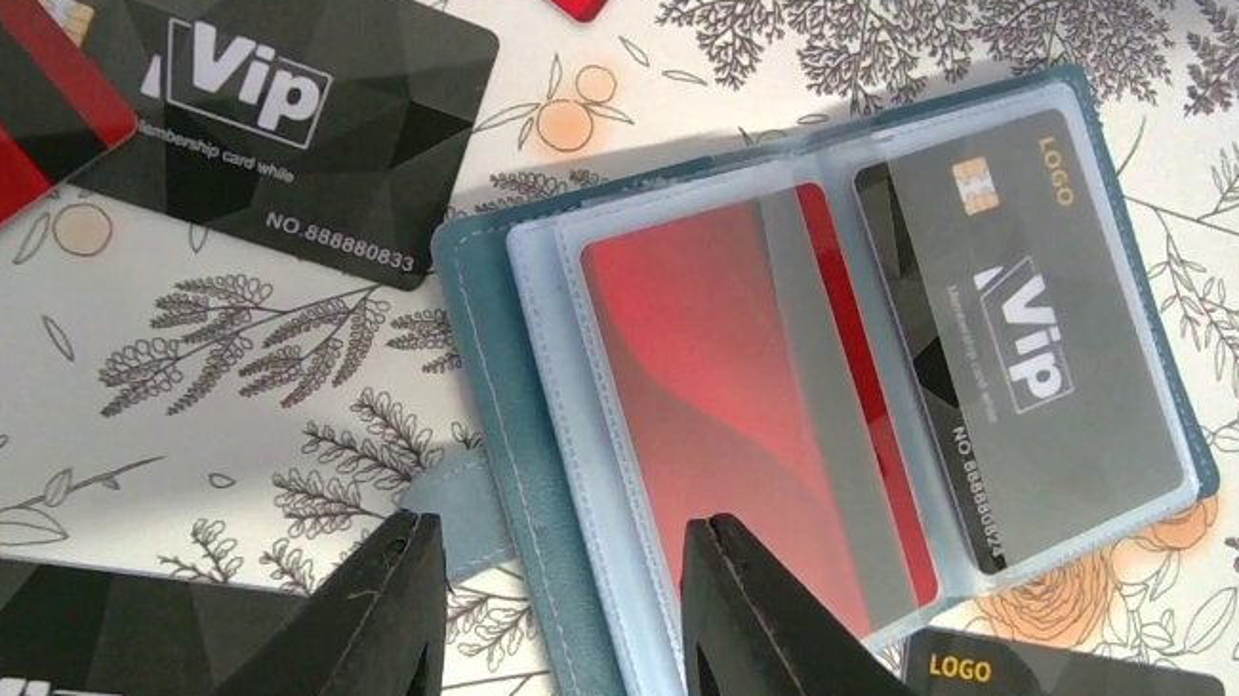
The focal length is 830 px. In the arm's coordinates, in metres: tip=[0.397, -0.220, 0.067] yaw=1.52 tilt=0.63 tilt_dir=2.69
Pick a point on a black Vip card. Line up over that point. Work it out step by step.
Black Vip card: at (298, 81)
Going straight down, the gripper lands at: (483, 494)
Error right in the image ≈ -0.034 m
Error up in the image ≈ 0.075 m
Image right, in the arm's axes = (cos(yaw), sin(yaw)) = (cos(1.52), sin(1.52)) = (0.051, 0.999)
Image up, in the arm's axes = (-sin(yaw), cos(yaw)) = (-0.999, 0.051)
Move = error right × image right + error up × image up = -0.034 × (0.051, 0.999) + 0.075 × (-0.999, 0.051) = (-0.077, -0.030) m
Goal = tip + move = (0.397, -0.220) + (-0.077, -0.030) = (0.320, -0.250) m
Length of the move = √((-0.077)² + (-0.030)²) = 0.083 m
Lined up to begin with (within 0.02 m)? 0.083 ≥ 0.02, so no
